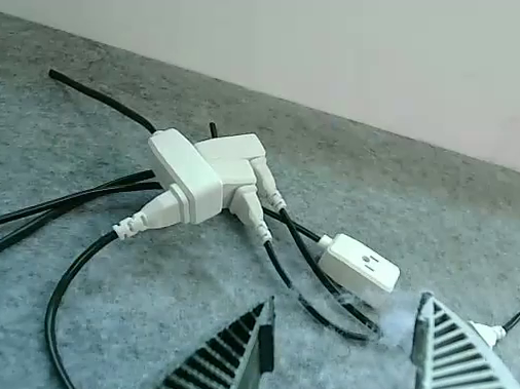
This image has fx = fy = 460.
> Would the white outlet socket at (360, 265) go between two walls 0.5 in apart? (Y/N)
N.
> Check the length of the white outlet socket at (360, 265). Round it.
2 in.
> Which is more close to camera, the white outlet socket at (360, 265) or the white multi-outlet tap at (188, 174)?
The white multi-outlet tap.
